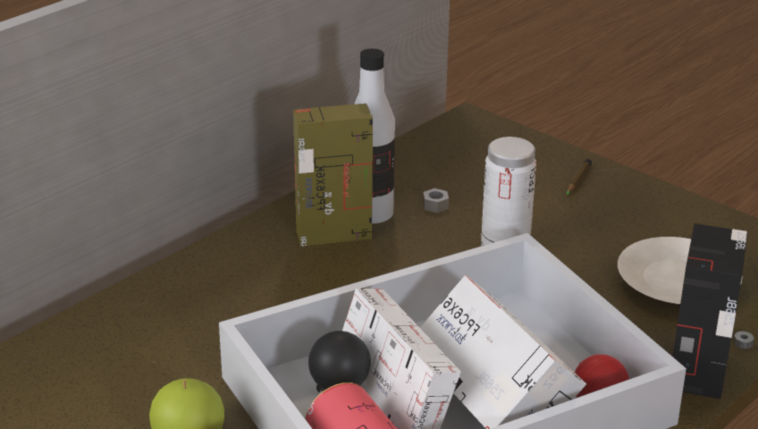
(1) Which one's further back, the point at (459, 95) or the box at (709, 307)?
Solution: the point at (459, 95)
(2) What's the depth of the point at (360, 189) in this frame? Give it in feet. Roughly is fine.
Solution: about 6 ft
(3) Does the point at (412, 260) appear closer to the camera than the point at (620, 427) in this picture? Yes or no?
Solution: no
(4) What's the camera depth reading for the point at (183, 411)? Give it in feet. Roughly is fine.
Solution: about 5 ft
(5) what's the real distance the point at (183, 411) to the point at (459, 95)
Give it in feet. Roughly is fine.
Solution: about 8 ft
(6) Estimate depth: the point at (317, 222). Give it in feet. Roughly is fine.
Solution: about 6 ft
